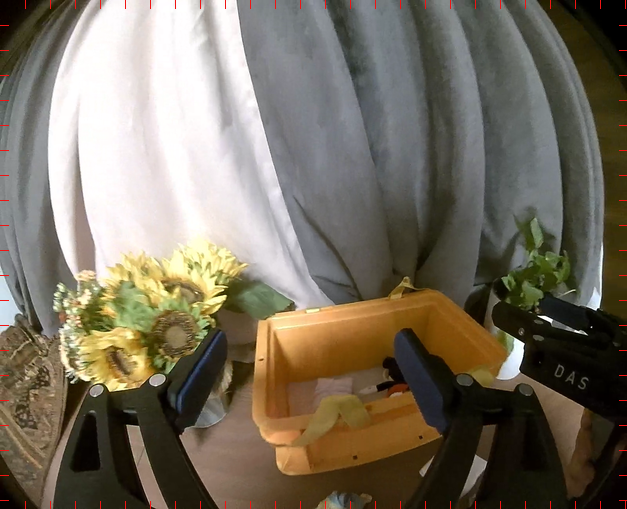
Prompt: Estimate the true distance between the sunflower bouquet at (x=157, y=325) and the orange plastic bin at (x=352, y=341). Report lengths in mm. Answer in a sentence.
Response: The distance is about 274 millimetres.

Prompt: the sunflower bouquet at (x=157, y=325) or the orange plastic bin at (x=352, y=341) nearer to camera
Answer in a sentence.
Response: The nearer one is the sunflower bouquet.

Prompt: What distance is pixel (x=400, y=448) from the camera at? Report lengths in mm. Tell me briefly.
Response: Approximately 232 millimetres.

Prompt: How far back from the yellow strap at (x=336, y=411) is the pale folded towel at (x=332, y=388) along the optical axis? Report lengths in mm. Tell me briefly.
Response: 137 millimetres farther.

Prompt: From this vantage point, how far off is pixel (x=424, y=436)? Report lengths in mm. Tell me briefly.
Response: Estimated at 239 millimetres.

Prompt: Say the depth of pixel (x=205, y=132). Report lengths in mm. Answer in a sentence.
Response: The depth is 261 millimetres.

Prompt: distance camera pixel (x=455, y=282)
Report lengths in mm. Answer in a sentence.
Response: I'd say 363 millimetres.

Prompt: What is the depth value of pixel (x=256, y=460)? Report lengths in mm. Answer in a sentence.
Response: It's roughly 243 millimetres from the lens.

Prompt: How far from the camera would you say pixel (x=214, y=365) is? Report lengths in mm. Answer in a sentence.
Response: I'd say 88 millimetres.

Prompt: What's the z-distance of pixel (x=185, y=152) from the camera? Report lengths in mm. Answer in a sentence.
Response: Pixel (x=185, y=152) sits about 286 millimetres away.

